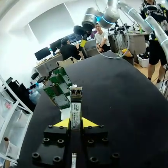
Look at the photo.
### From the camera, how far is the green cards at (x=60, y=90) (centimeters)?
27.2 cm

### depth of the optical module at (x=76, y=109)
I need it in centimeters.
11.2 cm

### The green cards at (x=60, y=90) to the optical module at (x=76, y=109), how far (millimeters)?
175 mm

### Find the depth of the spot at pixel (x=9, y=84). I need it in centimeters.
125.6 cm

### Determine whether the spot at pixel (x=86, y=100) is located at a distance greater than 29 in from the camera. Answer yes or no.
no

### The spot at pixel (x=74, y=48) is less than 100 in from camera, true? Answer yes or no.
yes

